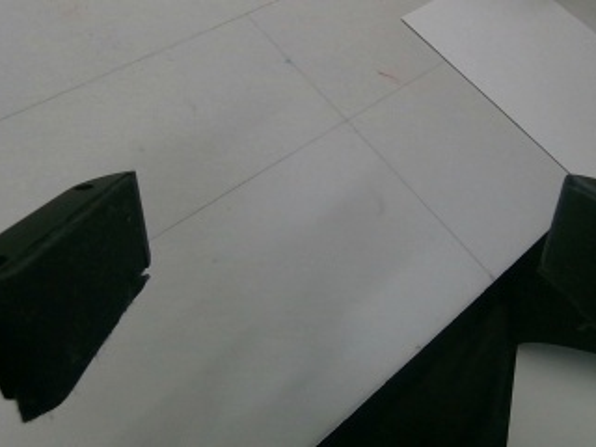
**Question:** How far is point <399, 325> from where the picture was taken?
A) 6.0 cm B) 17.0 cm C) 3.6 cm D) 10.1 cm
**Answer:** B)

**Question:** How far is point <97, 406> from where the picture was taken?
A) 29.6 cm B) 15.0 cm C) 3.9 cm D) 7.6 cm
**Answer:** B)

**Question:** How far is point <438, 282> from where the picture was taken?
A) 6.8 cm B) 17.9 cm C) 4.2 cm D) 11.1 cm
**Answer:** B)

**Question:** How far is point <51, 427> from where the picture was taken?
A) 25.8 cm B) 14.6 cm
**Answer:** B)

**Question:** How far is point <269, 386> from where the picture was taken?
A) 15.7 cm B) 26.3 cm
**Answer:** A)

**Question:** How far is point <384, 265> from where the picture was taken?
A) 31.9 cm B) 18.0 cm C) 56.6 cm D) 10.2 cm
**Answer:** B)

